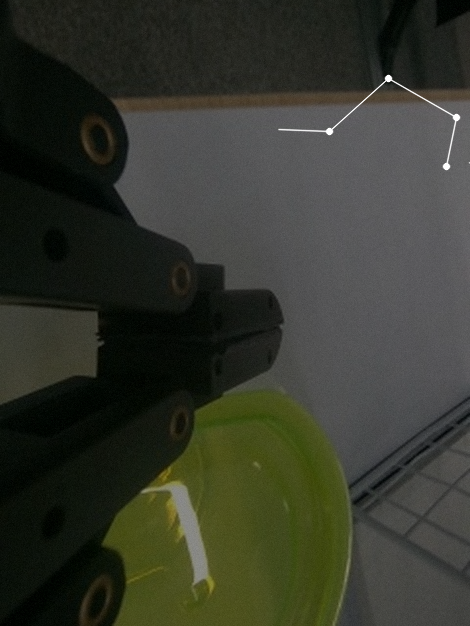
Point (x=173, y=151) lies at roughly 0.155 m from the camera.
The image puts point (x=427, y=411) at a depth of 0.244 m.
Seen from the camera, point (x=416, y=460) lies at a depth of 0.225 m.
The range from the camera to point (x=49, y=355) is 0.138 m.
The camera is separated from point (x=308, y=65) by 1.017 m.
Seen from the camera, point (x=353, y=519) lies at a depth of 0.202 m.
